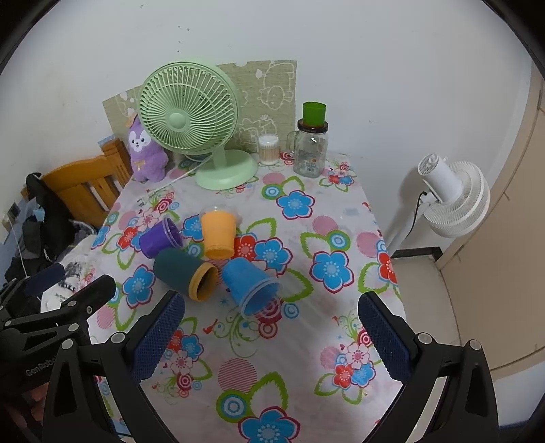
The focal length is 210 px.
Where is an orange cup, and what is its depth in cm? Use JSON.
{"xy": [218, 233], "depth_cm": 35.4}
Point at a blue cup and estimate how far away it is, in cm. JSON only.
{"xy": [250, 285], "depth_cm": 27.5}
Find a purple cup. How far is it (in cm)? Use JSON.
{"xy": [160, 239], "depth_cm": 34.8}
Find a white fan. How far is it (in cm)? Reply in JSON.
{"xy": [450, 198], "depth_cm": 48.4}
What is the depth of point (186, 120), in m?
0.32
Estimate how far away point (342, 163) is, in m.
0.57
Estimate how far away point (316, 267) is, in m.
0.36
